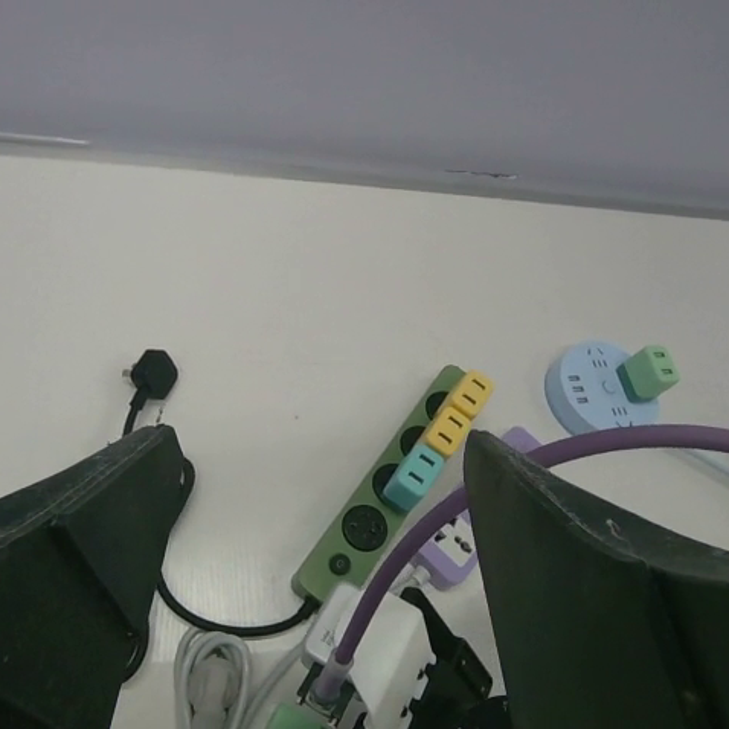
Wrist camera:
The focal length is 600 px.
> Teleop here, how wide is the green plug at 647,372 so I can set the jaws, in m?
Roughly 0.050 m.
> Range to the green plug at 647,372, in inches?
Roughly 22.1 in.
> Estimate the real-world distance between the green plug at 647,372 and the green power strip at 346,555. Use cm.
Roughly 33.6 cm.
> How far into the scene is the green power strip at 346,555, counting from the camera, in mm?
Roughly 454 mm.
